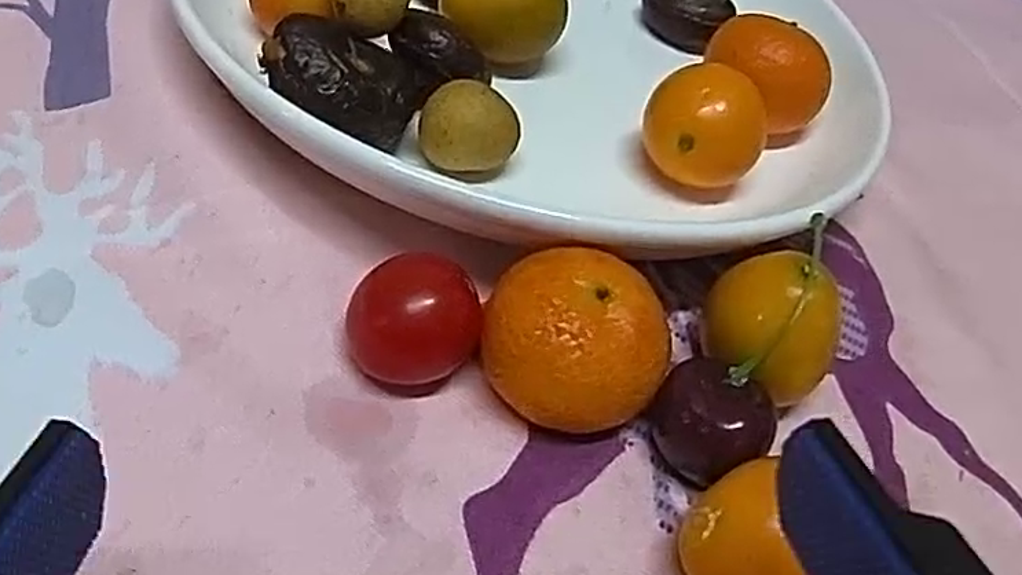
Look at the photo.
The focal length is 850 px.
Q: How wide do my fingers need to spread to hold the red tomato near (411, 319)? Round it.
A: 3 cm
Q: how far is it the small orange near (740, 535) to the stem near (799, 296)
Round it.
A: 6 cm
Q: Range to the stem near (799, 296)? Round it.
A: 18 cm
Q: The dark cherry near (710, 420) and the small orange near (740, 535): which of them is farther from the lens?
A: the dark cherry
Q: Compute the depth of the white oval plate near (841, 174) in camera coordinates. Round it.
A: 24 cm
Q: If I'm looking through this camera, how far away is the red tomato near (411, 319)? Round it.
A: 18 cm
